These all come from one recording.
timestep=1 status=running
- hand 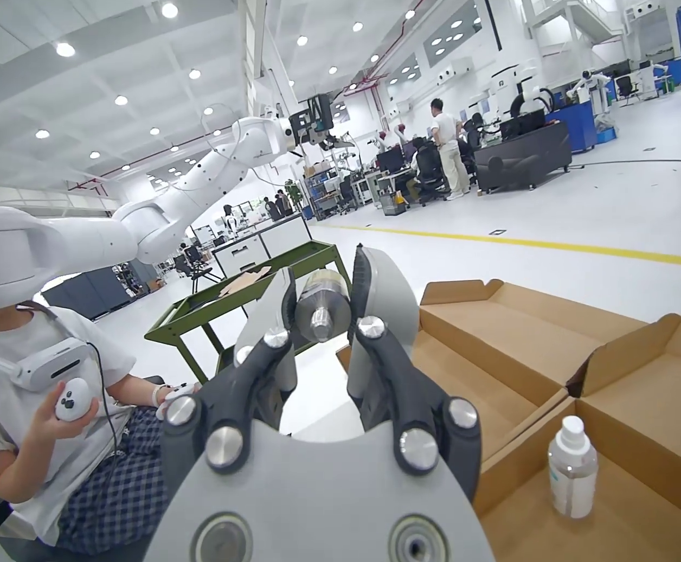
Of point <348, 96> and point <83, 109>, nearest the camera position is point <83, 109>.
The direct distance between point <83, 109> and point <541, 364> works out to 21.9 ft.
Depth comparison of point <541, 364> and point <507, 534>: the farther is point <541, 364>.
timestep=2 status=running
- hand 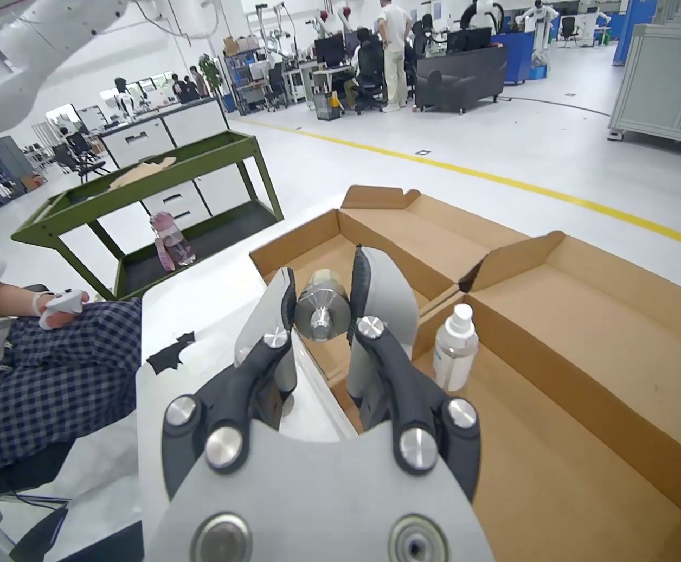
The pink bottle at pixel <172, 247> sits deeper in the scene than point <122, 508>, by 1.6 ft.
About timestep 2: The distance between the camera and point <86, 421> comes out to 1.8 ft.
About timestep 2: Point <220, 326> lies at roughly 1.2 ft from the camera.
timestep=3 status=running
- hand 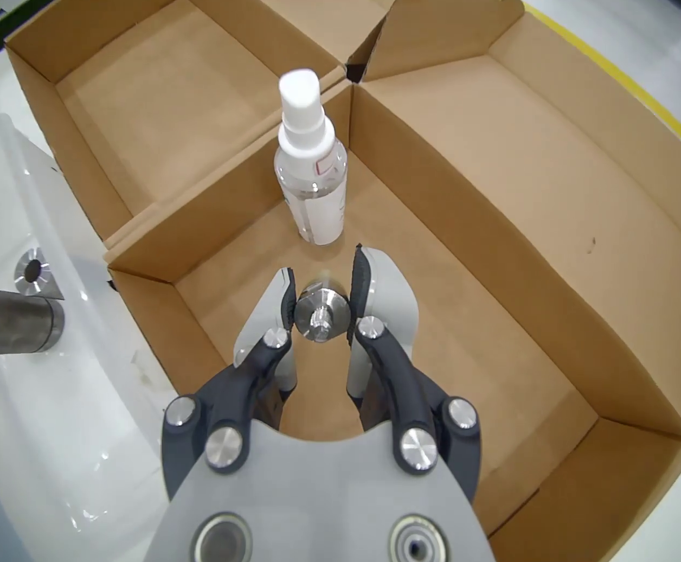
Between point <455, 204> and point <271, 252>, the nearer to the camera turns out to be point <455, 204>.
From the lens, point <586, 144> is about 0.8 ft away.
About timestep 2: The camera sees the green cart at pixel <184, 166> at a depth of 2.4 ft.
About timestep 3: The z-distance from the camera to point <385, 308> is 0.3 ft.
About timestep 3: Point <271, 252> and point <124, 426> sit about 0.6 ft from each other.
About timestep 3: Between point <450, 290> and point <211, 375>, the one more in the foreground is point <211, 375>.
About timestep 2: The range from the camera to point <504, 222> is 4.9 ft.
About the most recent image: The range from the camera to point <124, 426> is 0.7 ft.
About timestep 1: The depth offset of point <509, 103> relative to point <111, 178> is -9.2 ft.
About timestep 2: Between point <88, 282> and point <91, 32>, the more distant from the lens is point <88, 282>.
